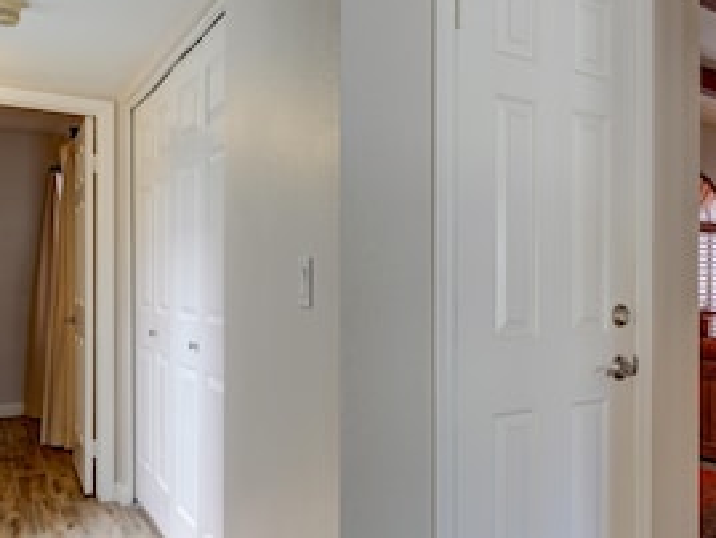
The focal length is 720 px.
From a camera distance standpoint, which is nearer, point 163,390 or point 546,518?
point 546,518

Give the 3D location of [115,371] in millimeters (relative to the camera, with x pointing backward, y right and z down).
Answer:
(-4056, -1215, 548)

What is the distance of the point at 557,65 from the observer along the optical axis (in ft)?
6.09

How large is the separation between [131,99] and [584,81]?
2728mm

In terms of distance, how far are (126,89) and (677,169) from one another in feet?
9.51

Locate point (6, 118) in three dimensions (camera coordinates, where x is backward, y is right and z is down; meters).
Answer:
(-6.00, -2.51, -1.10)

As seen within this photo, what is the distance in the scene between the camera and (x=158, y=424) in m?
3.53

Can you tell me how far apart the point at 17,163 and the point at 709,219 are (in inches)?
264

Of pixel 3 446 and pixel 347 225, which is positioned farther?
pixel 3 446

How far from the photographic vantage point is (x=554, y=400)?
184 centimetres

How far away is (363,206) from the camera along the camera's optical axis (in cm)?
158

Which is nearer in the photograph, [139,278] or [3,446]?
[139,278]

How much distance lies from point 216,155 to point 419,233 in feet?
4.14

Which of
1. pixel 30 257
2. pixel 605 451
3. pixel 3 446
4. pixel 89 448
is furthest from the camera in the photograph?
pixel 30 257

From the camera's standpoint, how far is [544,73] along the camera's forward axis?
183 centimetres

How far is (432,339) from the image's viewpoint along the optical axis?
1.65 metres

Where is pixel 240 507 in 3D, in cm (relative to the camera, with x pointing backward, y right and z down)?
(-218, -32, 70)

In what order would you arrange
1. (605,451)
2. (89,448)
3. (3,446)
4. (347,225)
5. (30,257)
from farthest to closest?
(30,257) → (3,446) → (89,448) → (605,451) → (347,225)

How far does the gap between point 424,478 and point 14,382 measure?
18.8 feet

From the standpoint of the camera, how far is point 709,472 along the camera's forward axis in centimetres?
385

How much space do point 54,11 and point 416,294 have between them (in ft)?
6.50

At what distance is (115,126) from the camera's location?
13.7ft

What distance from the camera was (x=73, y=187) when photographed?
493cm
